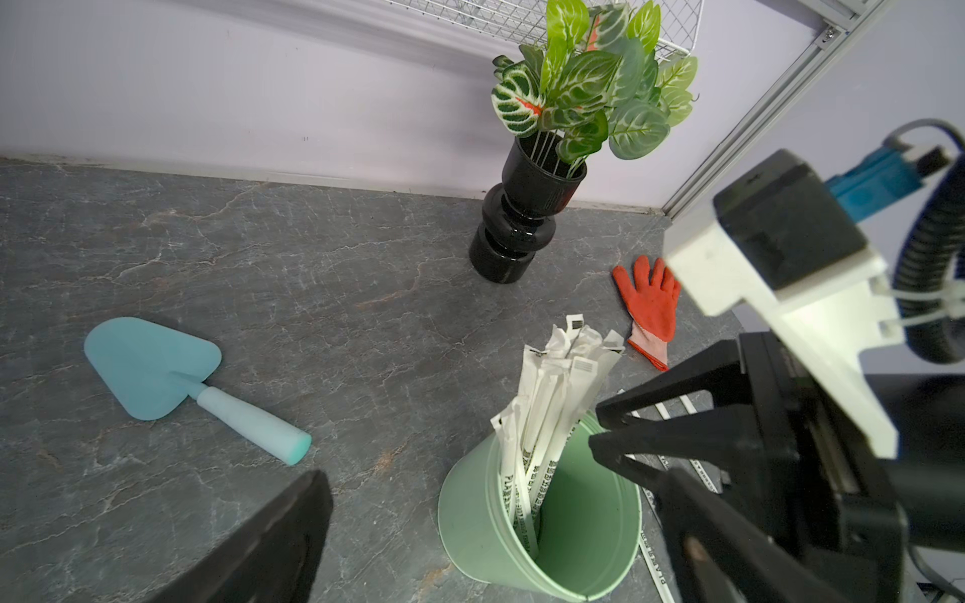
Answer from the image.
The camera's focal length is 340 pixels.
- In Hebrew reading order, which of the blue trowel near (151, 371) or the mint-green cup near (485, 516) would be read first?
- the mint-green cup
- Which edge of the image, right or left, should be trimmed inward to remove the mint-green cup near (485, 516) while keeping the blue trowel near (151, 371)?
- right
